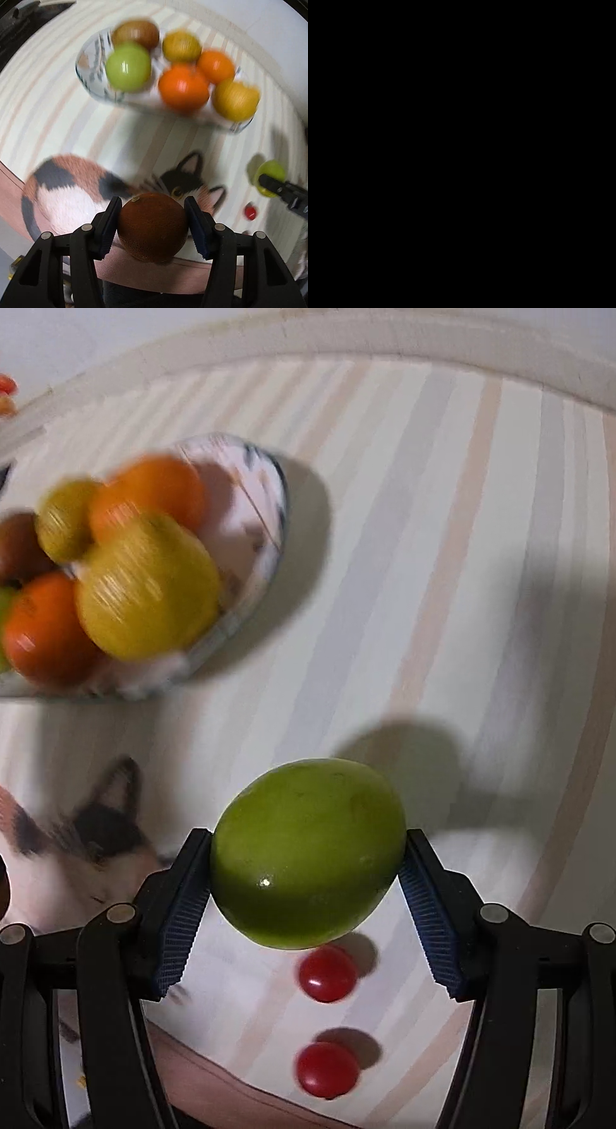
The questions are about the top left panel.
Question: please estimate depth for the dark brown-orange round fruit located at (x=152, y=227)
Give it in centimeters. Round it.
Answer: Roughly 8 cm.

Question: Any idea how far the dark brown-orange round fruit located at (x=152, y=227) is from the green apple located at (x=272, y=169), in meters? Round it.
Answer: About 0.18 m.

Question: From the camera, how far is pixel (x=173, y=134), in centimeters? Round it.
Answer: About 19 cm.

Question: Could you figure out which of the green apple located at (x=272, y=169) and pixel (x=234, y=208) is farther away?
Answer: Pixel (x=234, y=208) is more distant.

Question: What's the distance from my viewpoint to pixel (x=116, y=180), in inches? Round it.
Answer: 7 in, roughly.

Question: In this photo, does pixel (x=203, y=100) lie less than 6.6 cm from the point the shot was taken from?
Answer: No.

